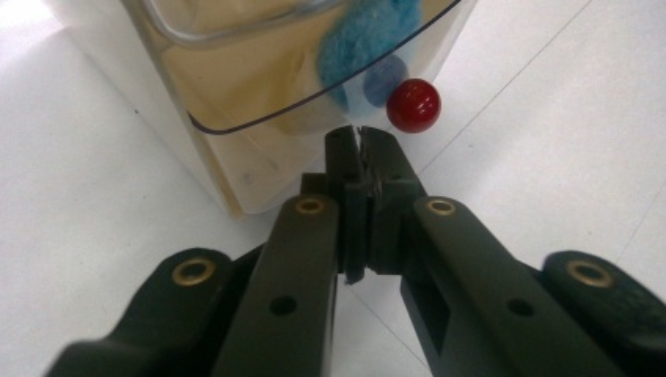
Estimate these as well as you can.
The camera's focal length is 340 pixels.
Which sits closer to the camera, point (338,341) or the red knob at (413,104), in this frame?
red knob at (413,104)
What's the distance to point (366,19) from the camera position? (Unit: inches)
4.0
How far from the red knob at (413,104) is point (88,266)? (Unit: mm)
137
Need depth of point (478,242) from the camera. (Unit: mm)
69
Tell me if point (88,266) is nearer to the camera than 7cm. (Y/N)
N.
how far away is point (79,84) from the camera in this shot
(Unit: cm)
16.5
